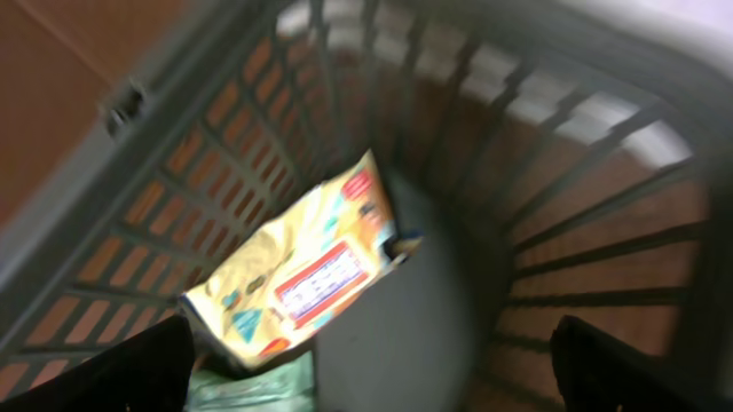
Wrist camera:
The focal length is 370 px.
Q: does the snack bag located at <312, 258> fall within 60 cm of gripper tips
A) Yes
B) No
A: A) Yes
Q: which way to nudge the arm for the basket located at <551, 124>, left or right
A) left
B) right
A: B) right
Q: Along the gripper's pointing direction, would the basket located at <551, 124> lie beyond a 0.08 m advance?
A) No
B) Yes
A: B) Yes
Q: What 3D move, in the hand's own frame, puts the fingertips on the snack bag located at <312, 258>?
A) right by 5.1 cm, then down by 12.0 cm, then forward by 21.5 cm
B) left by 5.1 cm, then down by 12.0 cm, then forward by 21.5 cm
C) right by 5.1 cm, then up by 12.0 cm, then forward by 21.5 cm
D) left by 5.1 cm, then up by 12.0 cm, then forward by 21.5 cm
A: B) left by 5.1 cm, then down by 12.0 cm, then forward by 21.5 cm
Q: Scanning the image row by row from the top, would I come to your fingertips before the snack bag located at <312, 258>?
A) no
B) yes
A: A) no
